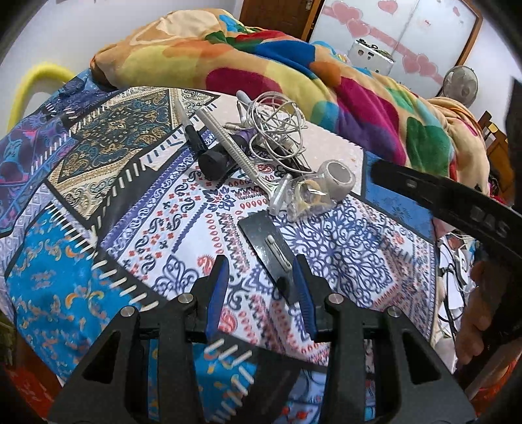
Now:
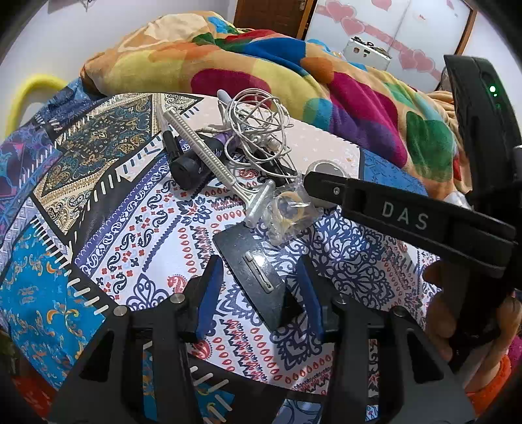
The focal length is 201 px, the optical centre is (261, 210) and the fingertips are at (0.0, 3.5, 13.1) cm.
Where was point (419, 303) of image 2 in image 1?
[414, 290]
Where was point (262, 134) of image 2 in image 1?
[281, 134]
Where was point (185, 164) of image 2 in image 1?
[214, 157]
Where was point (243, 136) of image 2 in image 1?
[266, 135]
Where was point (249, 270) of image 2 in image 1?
[270, 252]
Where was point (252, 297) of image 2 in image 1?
[273, 275]
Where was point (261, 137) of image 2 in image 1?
[280, 136]
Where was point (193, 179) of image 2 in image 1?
[222, 171]
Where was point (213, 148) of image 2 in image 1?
[238, 144]
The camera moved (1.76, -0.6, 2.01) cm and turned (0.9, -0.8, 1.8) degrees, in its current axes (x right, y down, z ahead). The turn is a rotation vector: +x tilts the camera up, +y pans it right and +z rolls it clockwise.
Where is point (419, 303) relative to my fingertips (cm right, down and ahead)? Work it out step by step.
Same point in image 1: (414, 290)
Lens distortion: too large to triangulate
Depth by eye ≈ 13.0 cm
Right of the camera ≈ 15.0 cm
Down from the camera ≈ 8.8 cm
From the fingertips = (right, down, depth) − fingertips = (15.0, 8.8, 13.0) − (0.0, 3.5, 13.1) = (15.0, 5.3, -0.1) cm
If I closed now, would that point be between the fingertips? no
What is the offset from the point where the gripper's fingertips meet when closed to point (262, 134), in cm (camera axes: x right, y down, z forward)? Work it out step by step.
Same point in image 1: (281, 134)
Lens distortion: too large to triangulate
Depth by eye ≈ 16.6 cm
Right of the camera ≈ 0.0 cm
Down from the camera ≈ -6.6 cm
From the fingertips = (right, down, depth) − fingertips = (0.0, -6.6, 16.6) − (0.0, 3.5, 13.1) = (0.0, -10.1, 3.5) cm
If I closed now, would that point be between the fingertips? no
